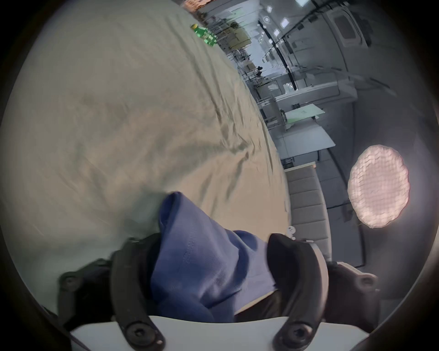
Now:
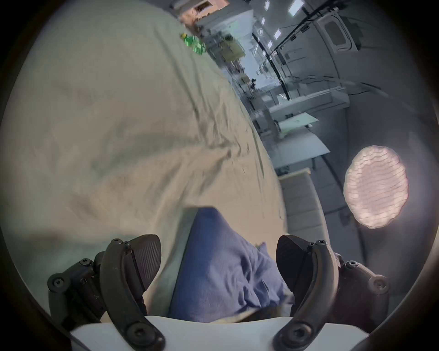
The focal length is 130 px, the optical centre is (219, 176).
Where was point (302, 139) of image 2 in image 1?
[308, 131]
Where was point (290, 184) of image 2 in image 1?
[296, 177]
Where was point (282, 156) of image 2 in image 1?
[288, 147]
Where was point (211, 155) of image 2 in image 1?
[234, 159]
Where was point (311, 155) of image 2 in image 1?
[317, 147]
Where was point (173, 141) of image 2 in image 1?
[204, 150]
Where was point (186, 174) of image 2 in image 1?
[217, 182]
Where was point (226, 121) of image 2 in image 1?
[241, 119]
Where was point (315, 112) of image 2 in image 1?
[322, 104]
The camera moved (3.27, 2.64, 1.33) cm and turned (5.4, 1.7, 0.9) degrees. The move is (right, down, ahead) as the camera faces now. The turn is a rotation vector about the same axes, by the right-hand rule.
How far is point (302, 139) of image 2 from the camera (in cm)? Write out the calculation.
Same point in image 1: (308, 131)
Lens distortion: too large to triangulate
Estimated depth ~ 323.9 cm
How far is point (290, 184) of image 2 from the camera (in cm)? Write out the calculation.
Same point in image 1: (296, 177)
Lens distortion: too large to triangulate
Estimated depth ~ 125.6 cm
